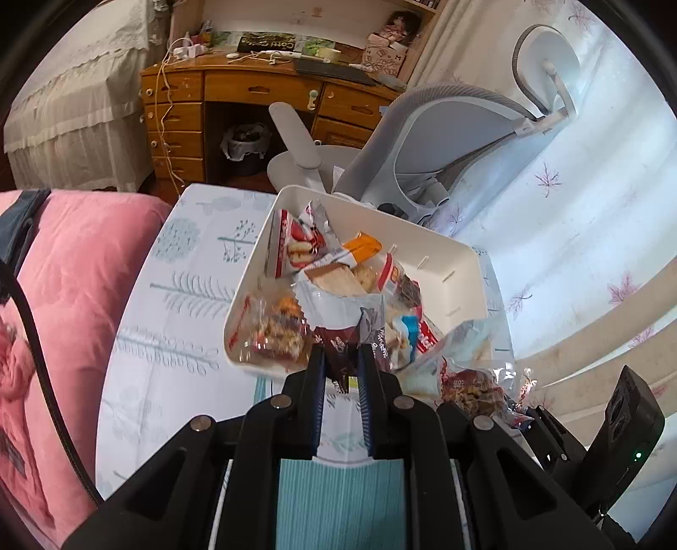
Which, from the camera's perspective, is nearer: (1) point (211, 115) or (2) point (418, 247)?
(2) point (418, 247)

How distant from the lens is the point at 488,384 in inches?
6.90

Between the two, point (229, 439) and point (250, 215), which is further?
point (250, 215)

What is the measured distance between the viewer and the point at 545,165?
1.040 feet

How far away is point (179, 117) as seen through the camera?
0.812 metres

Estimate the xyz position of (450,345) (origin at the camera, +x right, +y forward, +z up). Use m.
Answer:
(0.129, 0.274, -0.067)

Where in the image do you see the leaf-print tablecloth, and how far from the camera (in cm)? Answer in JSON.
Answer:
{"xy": [178, 296], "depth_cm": 30.4}

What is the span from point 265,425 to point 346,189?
1.844ft

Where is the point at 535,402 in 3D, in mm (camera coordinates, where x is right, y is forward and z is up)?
(345, 322, -202)

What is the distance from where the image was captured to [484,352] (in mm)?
270

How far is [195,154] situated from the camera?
1002 millimetres

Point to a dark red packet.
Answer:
[339,347]

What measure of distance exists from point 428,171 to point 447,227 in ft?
0.720

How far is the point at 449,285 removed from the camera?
0.427 metres

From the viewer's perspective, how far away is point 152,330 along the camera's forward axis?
27.2 cm

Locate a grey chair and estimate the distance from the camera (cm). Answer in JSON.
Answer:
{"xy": [444, 140], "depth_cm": 45.4}

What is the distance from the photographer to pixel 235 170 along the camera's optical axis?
1.298 m

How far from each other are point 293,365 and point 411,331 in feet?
0.507

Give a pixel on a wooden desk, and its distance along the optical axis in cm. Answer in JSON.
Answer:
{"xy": [237, 97], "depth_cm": 78.7}

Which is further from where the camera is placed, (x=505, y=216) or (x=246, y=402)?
(x=505, y=216)

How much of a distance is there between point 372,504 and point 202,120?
4.380ft
